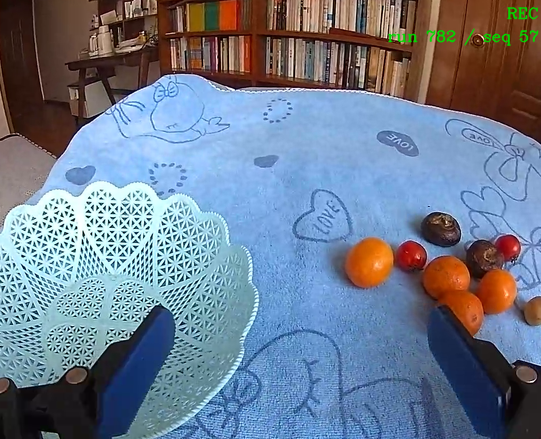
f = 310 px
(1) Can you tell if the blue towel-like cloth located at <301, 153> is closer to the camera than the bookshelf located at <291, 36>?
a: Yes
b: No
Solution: a: Yes
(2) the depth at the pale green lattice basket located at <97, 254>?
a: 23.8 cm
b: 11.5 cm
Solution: a: 23.8 cm
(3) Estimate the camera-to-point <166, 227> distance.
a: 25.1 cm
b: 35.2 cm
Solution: a: 25.1 cm
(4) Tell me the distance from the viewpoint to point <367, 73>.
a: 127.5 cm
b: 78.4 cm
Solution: a: 127.5 cm
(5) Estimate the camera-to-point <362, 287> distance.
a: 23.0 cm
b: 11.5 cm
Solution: a: 23.0 cm
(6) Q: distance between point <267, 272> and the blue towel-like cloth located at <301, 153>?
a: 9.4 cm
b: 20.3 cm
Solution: b: 20.3 cm
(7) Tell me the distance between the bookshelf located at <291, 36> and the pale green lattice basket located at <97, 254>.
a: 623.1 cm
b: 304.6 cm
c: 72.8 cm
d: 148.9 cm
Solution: d: 148.9 cm
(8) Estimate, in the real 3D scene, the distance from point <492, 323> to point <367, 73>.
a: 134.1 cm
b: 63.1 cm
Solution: a: 134.1 cm
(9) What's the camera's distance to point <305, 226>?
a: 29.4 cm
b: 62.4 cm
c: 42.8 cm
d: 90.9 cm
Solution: a: 29.4 cm
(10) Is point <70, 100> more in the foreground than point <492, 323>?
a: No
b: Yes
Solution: a: No
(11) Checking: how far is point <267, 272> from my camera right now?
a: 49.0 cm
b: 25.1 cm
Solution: b: 25.1 cm
